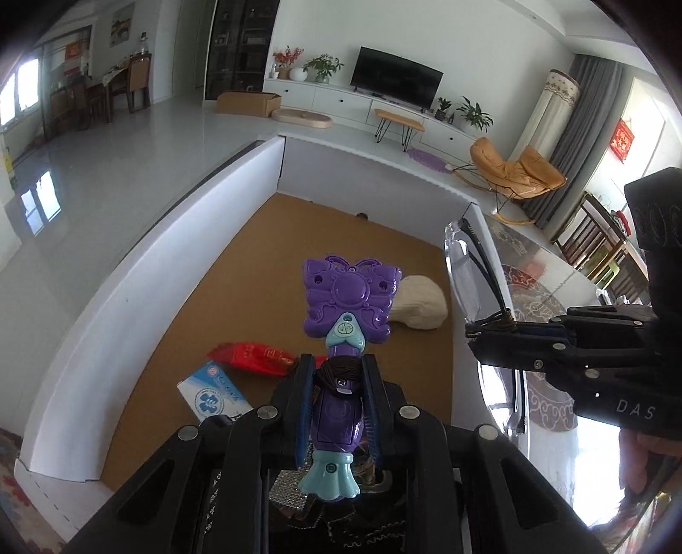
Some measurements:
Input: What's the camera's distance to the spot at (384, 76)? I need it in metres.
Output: ~2.004 metres
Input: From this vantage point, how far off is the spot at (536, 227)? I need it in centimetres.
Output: ~210.4 centimetres
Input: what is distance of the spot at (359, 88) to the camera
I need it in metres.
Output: ~2.169 metres
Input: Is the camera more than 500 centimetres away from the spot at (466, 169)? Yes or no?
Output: No
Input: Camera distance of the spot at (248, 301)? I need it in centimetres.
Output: ~25.8 centimetres
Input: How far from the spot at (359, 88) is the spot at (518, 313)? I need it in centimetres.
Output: ~289.1 centimetres
